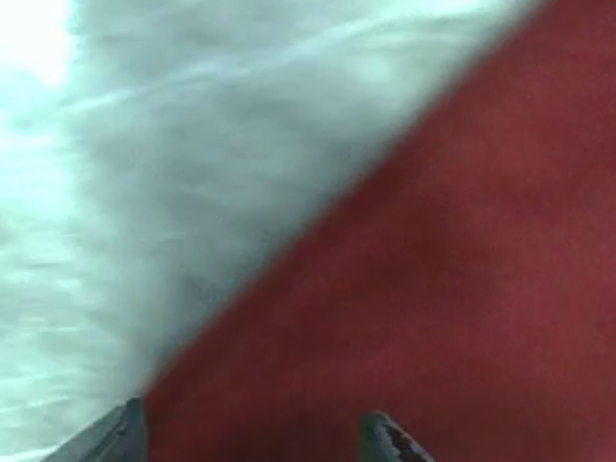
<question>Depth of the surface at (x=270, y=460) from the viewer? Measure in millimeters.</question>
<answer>167</answer>
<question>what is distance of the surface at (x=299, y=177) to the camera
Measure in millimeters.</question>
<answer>145</answer>
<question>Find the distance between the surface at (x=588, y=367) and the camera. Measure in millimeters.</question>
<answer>161</answer>
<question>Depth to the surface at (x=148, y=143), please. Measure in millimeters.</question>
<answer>140</answer>
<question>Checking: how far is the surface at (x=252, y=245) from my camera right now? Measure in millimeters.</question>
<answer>150</answer>
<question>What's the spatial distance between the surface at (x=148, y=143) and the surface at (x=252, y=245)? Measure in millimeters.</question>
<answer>26</answer>
